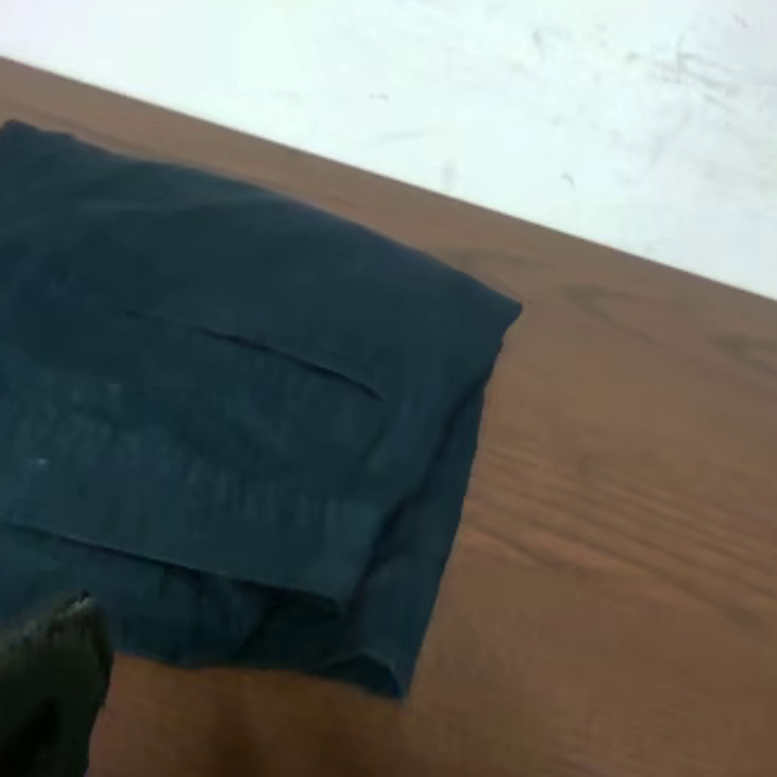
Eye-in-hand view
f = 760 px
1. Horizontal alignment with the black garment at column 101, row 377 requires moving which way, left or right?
Looks like left.
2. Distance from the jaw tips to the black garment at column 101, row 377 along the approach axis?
The black garment at column 101, row 377 is 169 millimeters ahead.
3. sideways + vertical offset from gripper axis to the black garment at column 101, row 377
Shift 131 millimeters to the left and 54 millimeters down.
